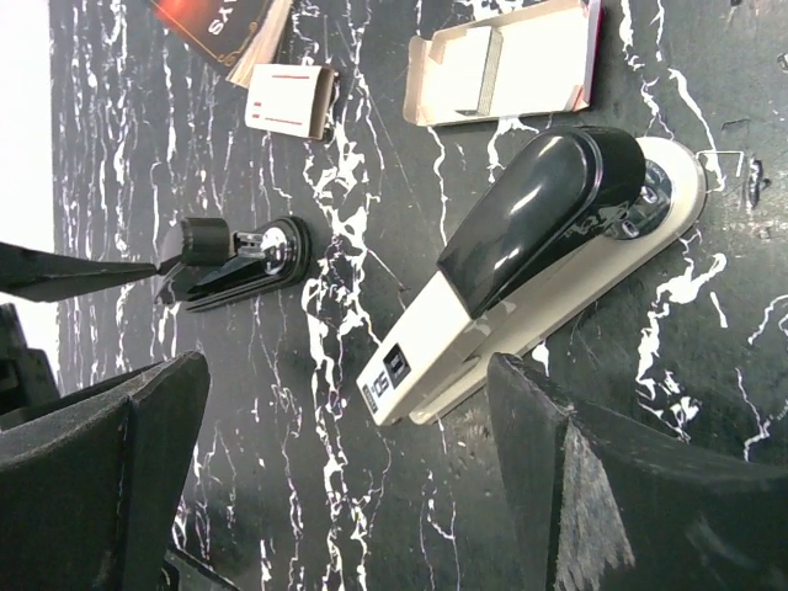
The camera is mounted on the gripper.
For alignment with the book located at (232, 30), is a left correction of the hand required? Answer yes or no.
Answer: Yes.
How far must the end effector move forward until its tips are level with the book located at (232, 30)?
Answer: ~10.8 inches.
